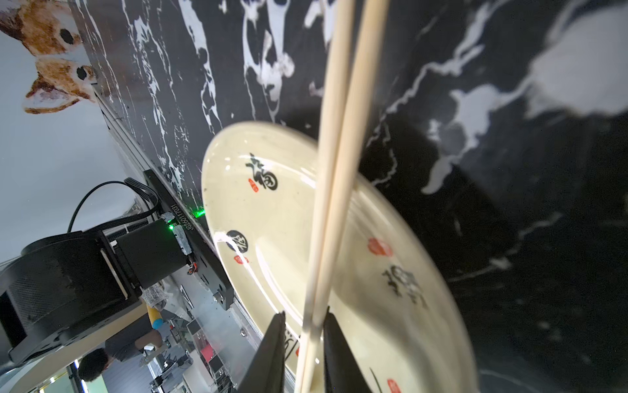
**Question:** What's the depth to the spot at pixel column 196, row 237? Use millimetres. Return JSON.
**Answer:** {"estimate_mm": 251}

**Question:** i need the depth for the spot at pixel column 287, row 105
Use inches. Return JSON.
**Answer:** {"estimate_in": 3}

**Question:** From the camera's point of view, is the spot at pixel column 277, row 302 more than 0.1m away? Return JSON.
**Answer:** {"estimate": true}

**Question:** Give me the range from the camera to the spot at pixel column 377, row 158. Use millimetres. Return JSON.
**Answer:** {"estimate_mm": 68}

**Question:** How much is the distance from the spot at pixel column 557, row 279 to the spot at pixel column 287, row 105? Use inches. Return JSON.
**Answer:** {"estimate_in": 4}

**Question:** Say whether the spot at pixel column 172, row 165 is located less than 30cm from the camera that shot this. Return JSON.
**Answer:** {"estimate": true}

